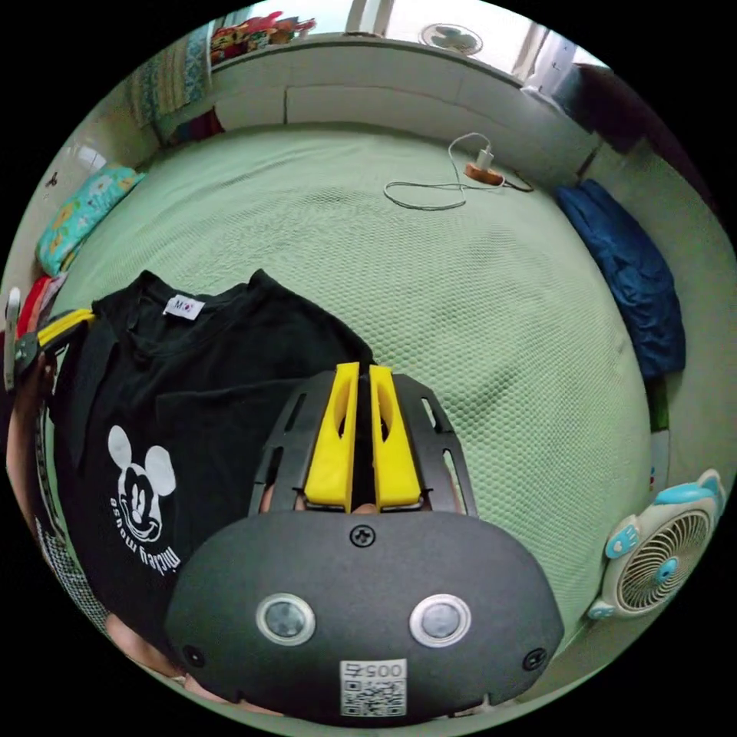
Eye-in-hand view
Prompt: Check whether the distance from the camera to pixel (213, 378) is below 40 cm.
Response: Yes.

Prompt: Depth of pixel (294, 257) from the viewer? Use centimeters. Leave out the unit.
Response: 22.5

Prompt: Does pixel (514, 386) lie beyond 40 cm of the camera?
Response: No.

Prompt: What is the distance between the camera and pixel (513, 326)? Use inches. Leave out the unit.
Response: 8.9

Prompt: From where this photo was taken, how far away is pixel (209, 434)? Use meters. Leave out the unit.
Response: 0.145

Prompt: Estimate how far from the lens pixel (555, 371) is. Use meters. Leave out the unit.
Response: 0.215

